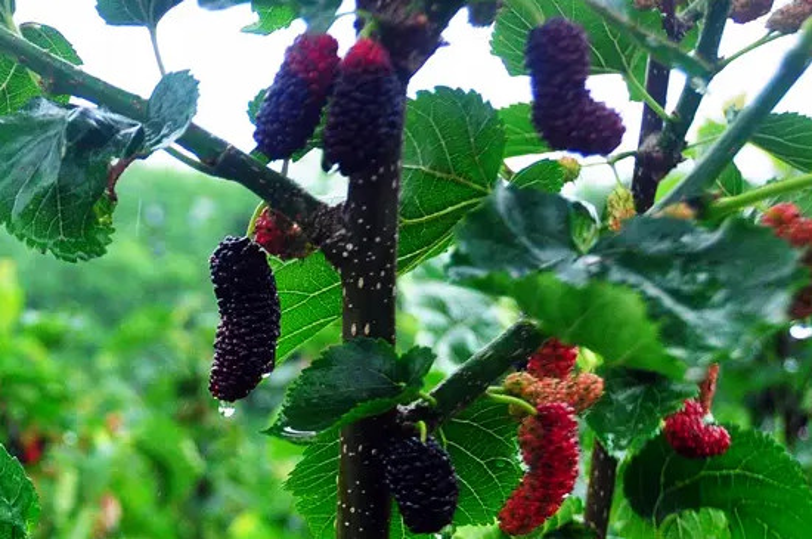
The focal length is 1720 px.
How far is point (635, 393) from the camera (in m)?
0.353
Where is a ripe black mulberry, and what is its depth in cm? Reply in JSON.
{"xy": [242, 318], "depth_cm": 33.4}
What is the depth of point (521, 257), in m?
0.279
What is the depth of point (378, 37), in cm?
30.6
